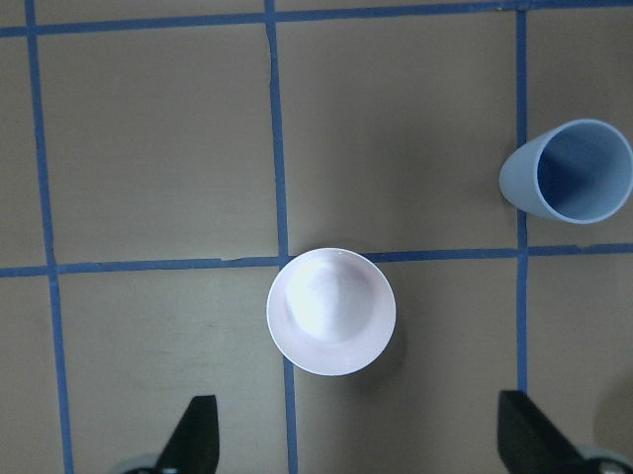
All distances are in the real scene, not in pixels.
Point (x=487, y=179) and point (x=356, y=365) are 0.23 m apart.
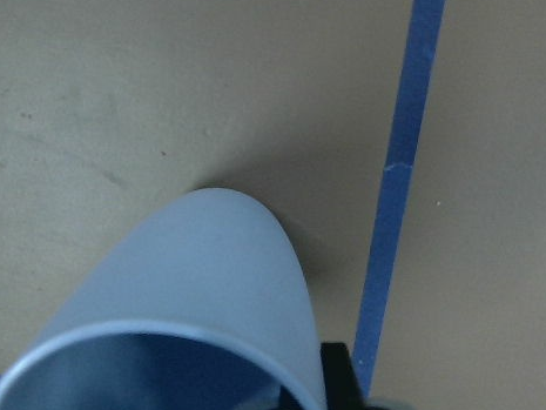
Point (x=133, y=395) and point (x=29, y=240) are 0.10 m apart.
